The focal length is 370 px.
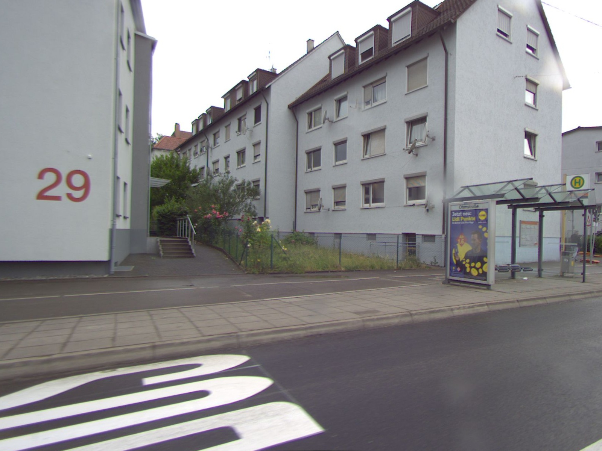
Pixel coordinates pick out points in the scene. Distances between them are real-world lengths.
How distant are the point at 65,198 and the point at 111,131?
2402mm

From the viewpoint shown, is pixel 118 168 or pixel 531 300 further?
pixel 118 168

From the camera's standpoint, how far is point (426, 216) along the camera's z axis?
16483mm

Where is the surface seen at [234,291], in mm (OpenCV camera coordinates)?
(-1517, 1457, 8657)

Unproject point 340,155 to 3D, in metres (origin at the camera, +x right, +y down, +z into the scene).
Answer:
(2.65, -4.48, 24.38)

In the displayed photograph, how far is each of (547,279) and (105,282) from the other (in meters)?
12.5

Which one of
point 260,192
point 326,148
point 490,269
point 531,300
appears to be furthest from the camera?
point 260,192

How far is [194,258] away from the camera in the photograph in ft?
48.5

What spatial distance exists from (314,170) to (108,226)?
576 inches

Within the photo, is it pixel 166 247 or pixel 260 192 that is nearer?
pixel 166 247

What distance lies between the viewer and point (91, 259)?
459 inches

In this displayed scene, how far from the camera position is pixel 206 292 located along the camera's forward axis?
838 cm

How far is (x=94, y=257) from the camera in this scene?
38.3 feet

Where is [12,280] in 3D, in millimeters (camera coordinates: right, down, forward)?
(-7929, 1452, 10720)

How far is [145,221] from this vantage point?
1666 cm

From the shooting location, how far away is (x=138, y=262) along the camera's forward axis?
529 inches

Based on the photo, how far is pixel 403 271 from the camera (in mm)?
12832

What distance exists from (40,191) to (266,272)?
6835 mm

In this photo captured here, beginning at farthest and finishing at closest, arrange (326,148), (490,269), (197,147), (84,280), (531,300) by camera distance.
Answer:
(197,147), (326,148), (84,280), (490,269), (531,300)

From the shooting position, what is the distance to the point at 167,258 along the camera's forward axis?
573 inches

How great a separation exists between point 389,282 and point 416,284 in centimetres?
70

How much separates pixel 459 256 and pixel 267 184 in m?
17.7

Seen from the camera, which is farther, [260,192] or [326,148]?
[260,192]
